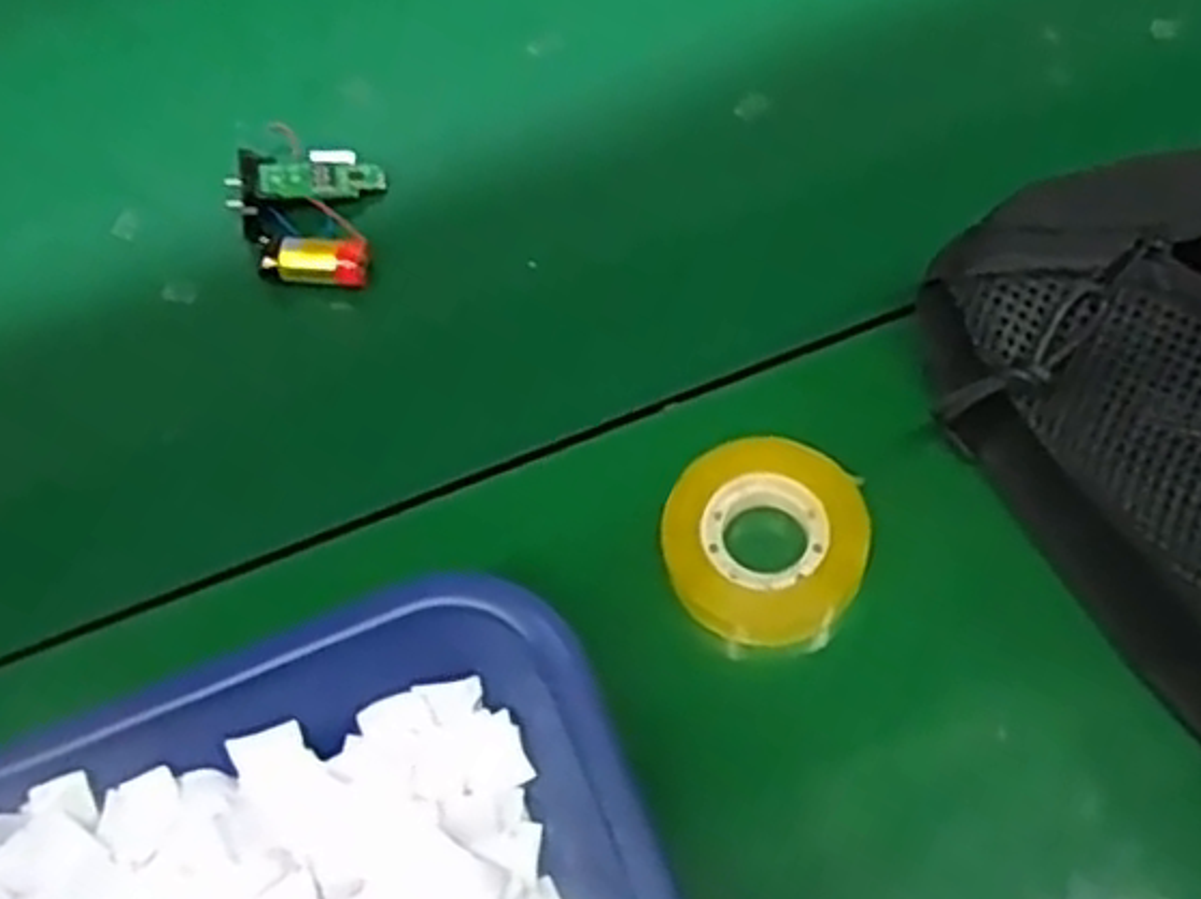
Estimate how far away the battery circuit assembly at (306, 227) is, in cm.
44.7
